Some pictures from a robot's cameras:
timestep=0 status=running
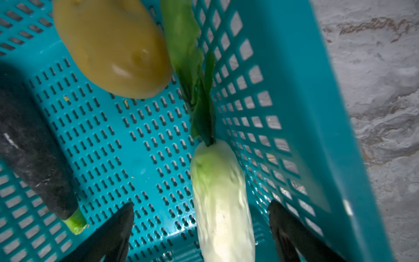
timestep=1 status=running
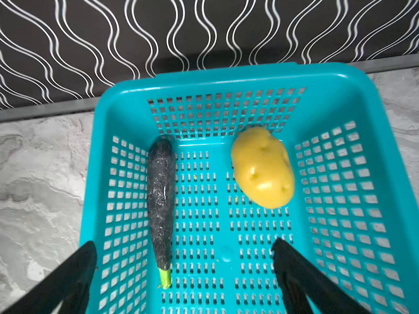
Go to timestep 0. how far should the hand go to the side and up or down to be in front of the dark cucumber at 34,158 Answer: left 6 inches; up 0 inches
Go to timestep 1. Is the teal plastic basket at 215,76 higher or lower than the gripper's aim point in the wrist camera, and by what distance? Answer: up 3 inches
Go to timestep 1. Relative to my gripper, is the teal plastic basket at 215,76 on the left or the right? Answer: right
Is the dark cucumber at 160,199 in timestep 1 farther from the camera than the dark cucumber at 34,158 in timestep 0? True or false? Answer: true
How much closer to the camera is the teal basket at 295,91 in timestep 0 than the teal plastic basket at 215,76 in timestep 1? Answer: 5 inches
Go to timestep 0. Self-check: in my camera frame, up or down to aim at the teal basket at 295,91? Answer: up
